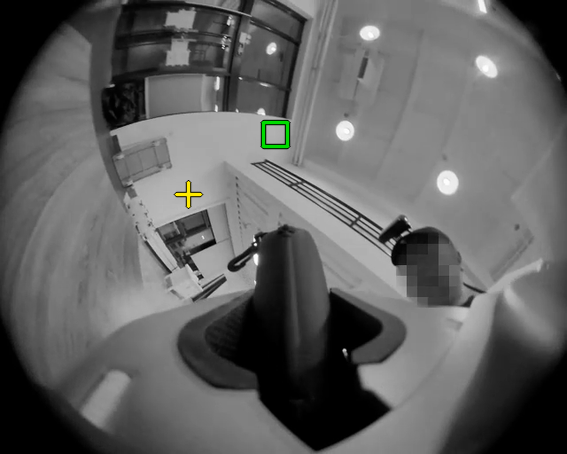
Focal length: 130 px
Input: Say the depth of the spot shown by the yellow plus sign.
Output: Approximately 2.50 m
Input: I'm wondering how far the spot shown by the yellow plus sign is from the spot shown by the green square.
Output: Approximately 2.67 m
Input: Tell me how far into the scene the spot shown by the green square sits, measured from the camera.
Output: Approximately 3.20 m
